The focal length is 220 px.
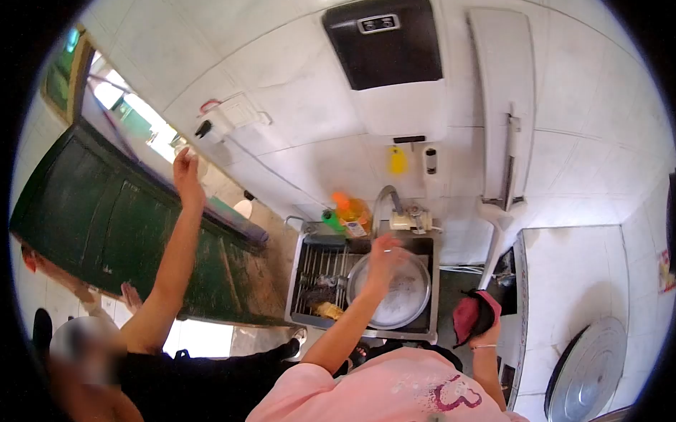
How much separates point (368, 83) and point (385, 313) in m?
0.745

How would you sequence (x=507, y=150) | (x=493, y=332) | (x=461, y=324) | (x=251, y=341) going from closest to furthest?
(x=507, y=150) → (x=493, y=332) → (x=461, y=324) → (x=251, y=341)

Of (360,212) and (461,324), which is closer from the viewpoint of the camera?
(461,324)

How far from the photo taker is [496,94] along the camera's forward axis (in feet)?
0.849

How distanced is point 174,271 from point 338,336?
0.415 metres

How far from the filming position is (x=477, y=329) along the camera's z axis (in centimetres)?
39.1

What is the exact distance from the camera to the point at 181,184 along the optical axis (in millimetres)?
427

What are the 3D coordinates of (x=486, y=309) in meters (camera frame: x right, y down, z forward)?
(0.354, 0.233, 0.401)

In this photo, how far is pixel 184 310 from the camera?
2.555 ft

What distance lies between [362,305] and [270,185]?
1.843ft

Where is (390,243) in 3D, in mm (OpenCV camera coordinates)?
(120, 73, 492)

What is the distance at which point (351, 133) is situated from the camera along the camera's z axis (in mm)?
461

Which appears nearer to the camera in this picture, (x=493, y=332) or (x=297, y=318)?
(x=493, y=332)

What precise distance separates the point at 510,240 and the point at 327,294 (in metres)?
0.913

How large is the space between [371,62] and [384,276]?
0.396m

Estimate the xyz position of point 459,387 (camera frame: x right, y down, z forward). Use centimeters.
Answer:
(17.6, 25.6, 20.7)

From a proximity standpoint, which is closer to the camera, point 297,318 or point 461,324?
point 461,324

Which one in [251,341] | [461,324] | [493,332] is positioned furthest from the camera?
[251,341]

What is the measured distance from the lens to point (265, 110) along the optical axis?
1.478ft

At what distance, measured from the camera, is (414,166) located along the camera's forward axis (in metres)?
0.518

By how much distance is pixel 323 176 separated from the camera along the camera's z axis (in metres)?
0.683

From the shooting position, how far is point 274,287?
5.665 ft

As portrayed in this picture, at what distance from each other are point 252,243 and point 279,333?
86.3cm
